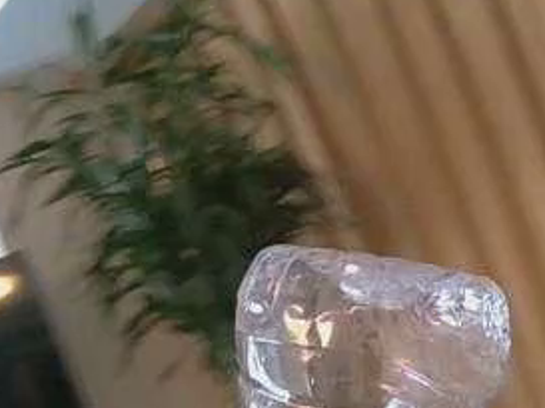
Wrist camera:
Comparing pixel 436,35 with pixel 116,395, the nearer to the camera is pixel 436,35.
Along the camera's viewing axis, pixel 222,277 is 6.5 ft out.
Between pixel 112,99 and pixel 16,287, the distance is 2.1 ft.
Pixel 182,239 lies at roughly 6.6 ft from the camera.
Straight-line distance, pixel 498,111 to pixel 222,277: 2.9 ft.
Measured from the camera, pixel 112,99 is 7.3 ft away.
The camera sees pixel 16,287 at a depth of 7.7 ft.
